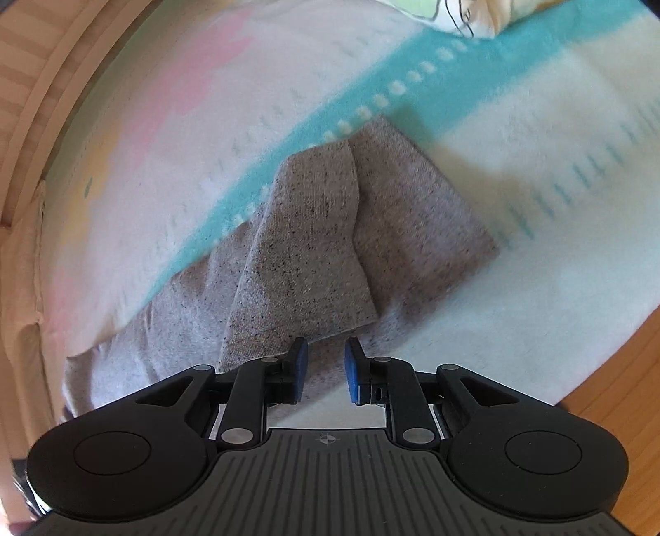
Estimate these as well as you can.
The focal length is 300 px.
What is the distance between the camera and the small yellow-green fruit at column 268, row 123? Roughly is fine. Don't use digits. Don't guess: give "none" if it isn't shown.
none
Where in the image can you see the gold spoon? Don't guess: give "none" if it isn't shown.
none
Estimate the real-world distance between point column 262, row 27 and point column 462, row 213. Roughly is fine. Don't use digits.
Fourteen inches
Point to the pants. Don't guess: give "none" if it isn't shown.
column 330, row 235
